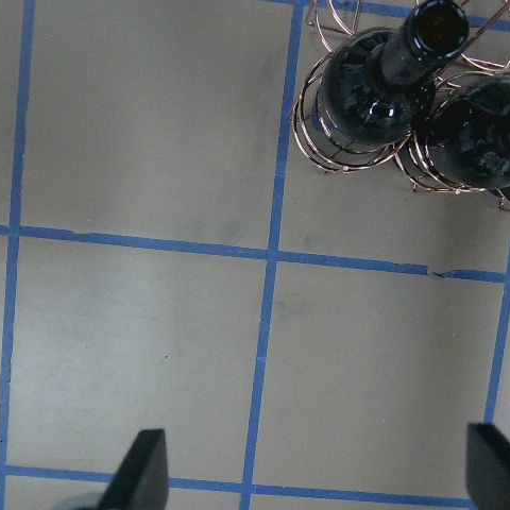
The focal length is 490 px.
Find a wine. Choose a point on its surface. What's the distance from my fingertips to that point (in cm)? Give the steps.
Where the fingertips would meet: at (313, 436), depth ≈ 16.0 cm
Wine: at (376, 89), depth ≈ 27.7 cm
Ahead = object depth - fingertip depth = 27.7 - 16.0 = 11.7 cm
Right of the fingertips ≈ 4.4 cm
Down from the fingertips ≈ -15.2 cm
Total distance = √(ahead² + right² + down²) = √(11.7² + 4.4² + (-15.2)²) = 19.7 cm
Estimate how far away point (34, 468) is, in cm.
48.5
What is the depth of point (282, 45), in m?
0.454
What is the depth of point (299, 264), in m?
0.475
